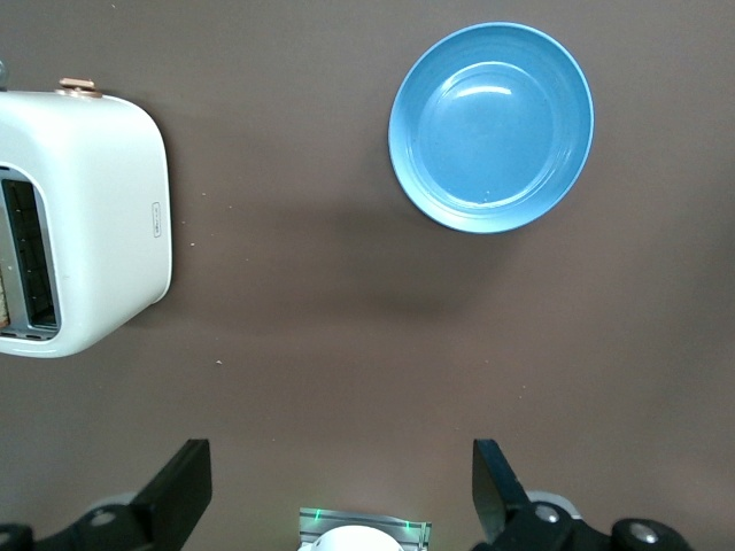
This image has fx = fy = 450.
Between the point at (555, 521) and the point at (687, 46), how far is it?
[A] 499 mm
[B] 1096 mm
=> A
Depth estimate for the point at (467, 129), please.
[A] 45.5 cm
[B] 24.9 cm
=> A
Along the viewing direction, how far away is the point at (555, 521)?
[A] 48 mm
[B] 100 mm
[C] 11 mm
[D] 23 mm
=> B
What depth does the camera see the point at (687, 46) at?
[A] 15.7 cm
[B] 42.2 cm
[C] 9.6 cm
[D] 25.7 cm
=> B
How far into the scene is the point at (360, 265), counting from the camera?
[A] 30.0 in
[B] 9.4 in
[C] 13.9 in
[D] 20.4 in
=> D
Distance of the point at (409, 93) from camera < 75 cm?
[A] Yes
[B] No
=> A
